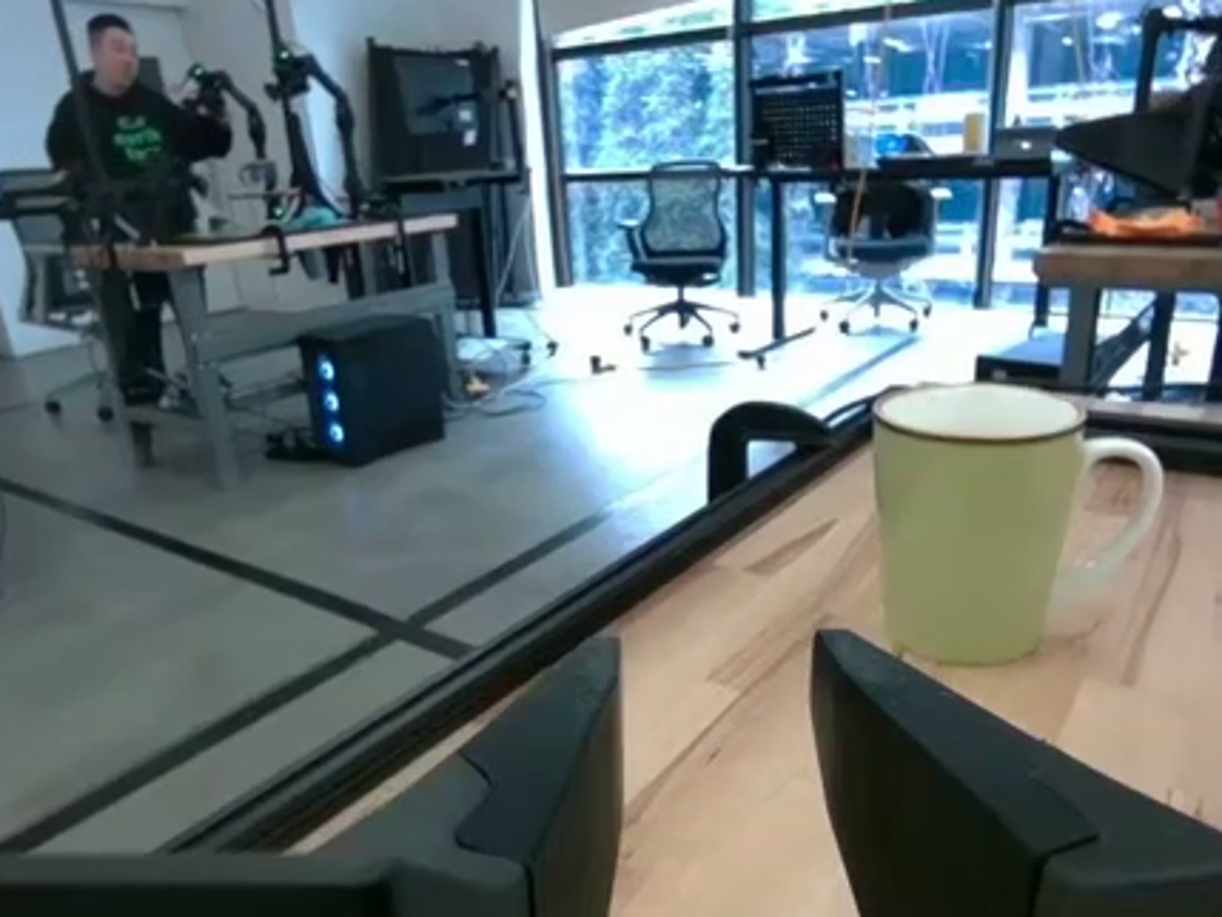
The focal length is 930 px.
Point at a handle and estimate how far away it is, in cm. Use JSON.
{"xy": [1109, 448], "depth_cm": 47.8}
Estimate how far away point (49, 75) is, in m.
5.056
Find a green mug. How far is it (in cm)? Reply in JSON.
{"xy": [981, 448], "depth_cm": 39.5}
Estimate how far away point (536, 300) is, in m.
5.768
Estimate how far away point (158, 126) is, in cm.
314.1
